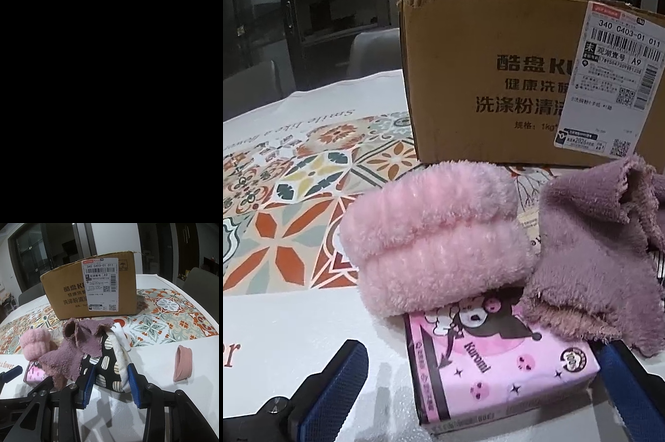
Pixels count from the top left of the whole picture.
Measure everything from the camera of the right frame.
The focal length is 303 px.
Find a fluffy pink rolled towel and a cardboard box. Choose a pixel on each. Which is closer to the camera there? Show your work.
Fluffy pink rolled towel: at (438, 245), depth ≈ 10.7 cm
Cardboard box: at (526, 78), depth ≈ 18.8 cm
Depths: 10.7 < 18.8
Closer to the camera: fluffy pink rolled towel
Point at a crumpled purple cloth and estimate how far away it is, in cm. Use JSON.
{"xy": [595, 260], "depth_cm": 13.2}
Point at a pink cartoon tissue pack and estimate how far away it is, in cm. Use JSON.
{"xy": [502, 368], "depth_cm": 10.5}
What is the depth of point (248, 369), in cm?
12.4
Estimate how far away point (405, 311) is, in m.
0.12
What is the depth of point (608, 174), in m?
0.13
